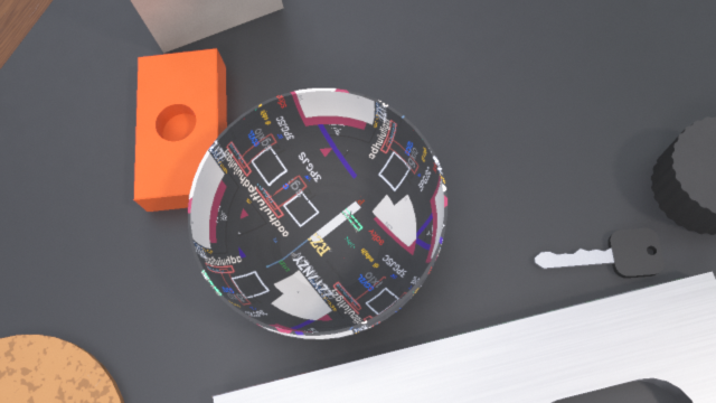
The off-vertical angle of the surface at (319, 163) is 44°.
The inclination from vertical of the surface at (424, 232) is 31°.
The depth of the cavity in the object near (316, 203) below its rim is 4.7 cm.
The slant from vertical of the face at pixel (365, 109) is 4°.
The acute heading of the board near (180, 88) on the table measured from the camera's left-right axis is 85°.
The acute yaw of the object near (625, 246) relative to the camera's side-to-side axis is 4°.
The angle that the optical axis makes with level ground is 70°.
